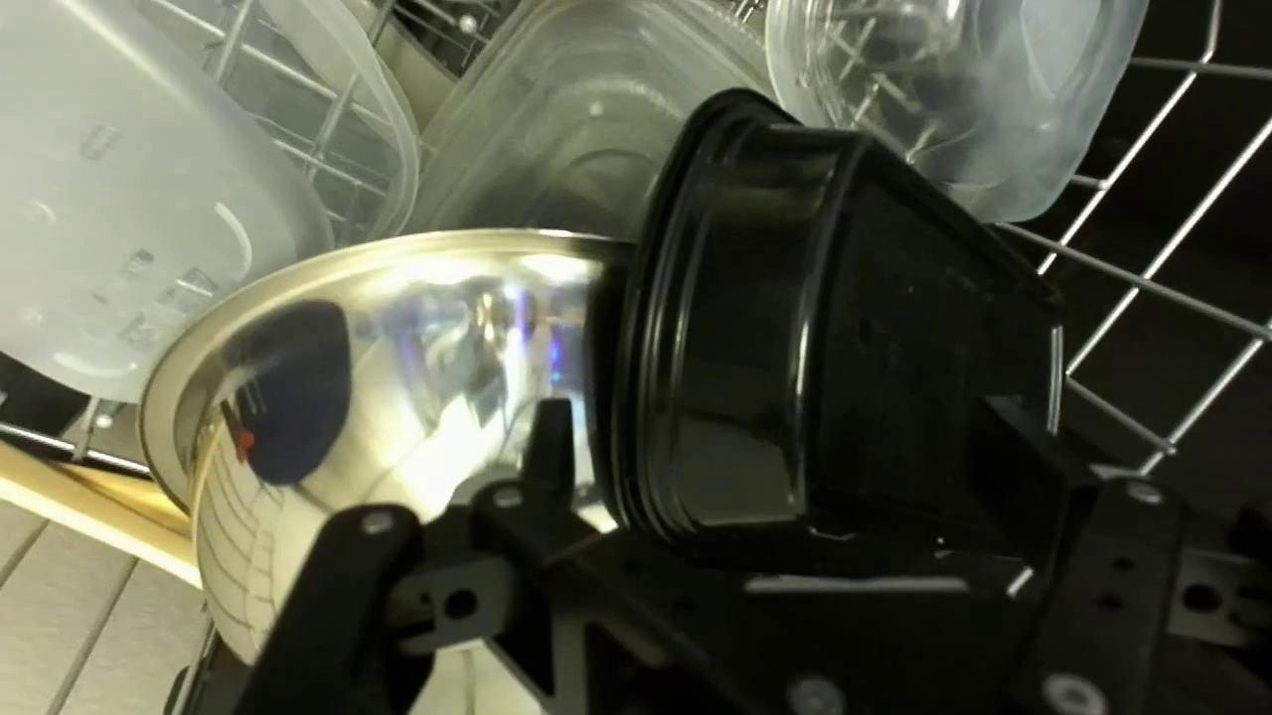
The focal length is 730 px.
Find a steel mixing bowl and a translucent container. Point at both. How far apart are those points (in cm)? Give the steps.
Steel mixing bowl: pixel (346, 390), depth ~ 23.7 cm
Translucent container: pixel (974, 80), depth ~ 25.6 cm
Gap across the image ~ 23.8 cm
Depth gap = 25.6 - 23.7 = 1.9 cm
Distance = sqrt(gap across the image**2 + depth gap**2) = sqrt(23.8**2 + 1.9**2) = 23.9 cm
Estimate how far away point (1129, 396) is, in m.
0.319
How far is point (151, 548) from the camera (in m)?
0.319
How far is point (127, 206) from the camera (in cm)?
21.3
